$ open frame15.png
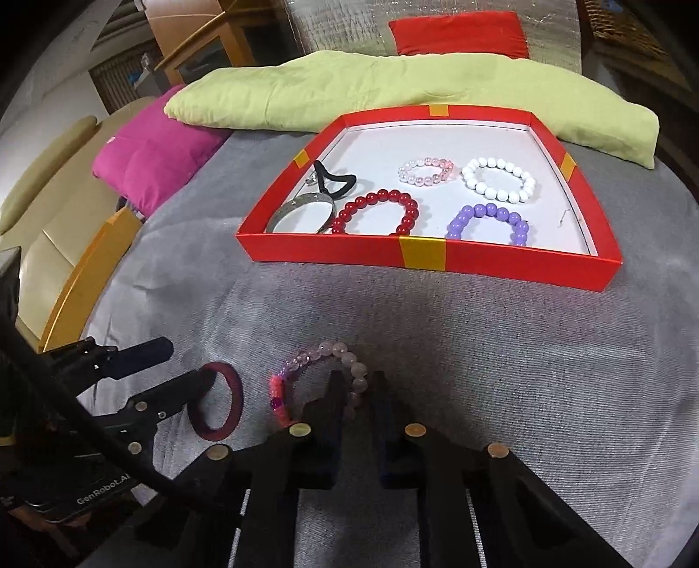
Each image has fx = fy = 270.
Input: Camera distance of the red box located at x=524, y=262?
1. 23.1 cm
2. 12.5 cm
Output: 2.
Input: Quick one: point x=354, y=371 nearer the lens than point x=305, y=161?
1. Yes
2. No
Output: 1.
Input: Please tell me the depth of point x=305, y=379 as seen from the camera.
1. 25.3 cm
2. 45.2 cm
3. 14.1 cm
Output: 3.
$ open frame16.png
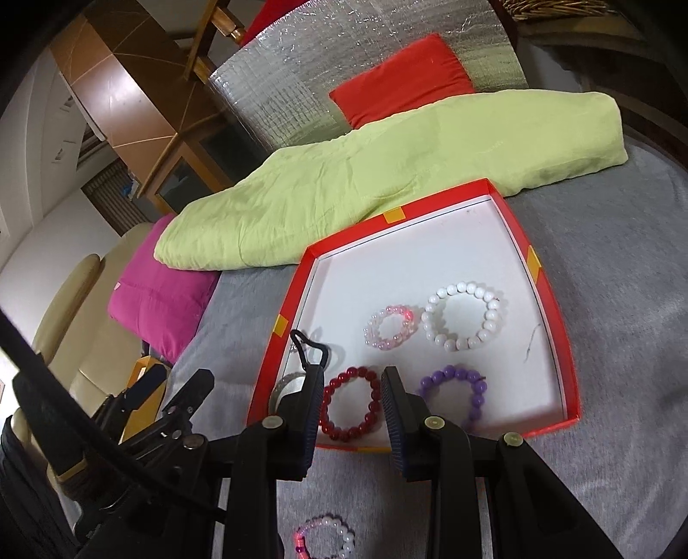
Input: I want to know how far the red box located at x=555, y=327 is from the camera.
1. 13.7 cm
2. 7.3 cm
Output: 1.
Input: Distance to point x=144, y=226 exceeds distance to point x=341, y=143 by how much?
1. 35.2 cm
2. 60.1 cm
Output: 1.
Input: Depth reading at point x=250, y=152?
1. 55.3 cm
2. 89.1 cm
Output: 2.
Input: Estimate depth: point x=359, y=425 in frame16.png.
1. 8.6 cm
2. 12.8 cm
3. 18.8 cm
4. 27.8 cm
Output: 3.
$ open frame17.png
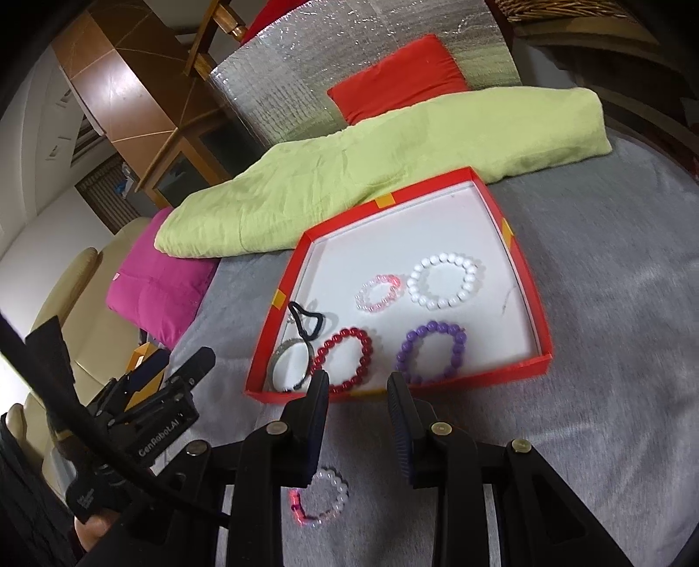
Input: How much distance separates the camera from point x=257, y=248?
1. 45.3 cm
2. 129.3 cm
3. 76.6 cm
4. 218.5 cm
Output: 1.
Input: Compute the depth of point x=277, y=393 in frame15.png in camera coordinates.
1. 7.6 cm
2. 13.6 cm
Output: 2.
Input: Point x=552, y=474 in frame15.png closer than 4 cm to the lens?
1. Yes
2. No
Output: 2.
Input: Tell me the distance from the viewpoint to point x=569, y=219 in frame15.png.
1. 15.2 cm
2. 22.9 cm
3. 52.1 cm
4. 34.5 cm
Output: 1.
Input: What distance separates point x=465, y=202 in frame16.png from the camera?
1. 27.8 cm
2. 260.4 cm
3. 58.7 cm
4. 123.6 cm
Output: 1.
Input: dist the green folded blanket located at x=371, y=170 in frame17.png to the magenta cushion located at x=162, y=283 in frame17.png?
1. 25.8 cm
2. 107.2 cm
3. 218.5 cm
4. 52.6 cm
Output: 4.
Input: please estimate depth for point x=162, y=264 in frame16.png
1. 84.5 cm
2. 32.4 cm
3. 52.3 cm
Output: 3.
